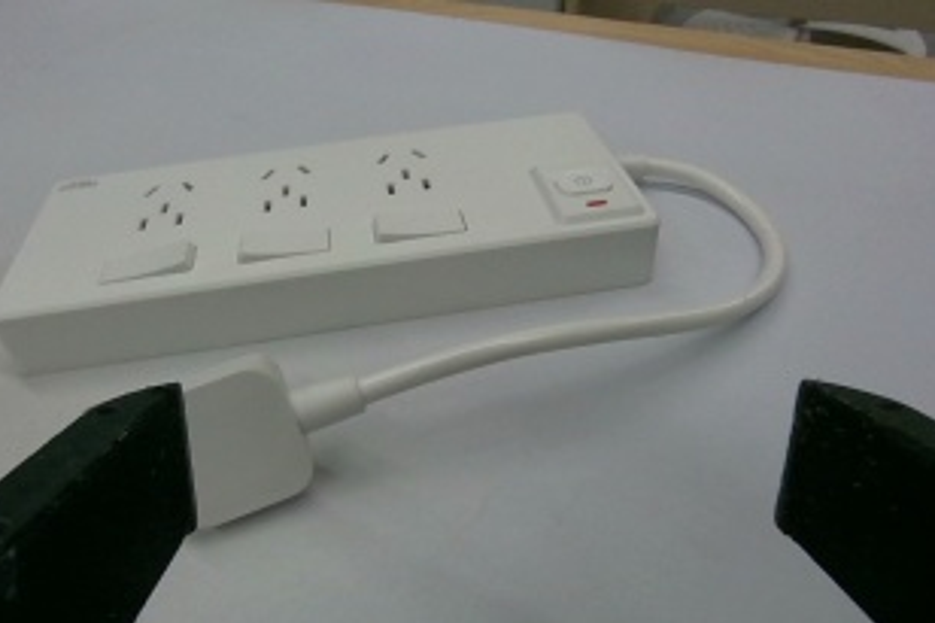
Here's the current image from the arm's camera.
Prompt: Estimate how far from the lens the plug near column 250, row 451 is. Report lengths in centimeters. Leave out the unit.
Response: 15.7

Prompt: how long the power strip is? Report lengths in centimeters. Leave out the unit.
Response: 20.8

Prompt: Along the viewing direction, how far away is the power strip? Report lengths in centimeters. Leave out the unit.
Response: 21.2

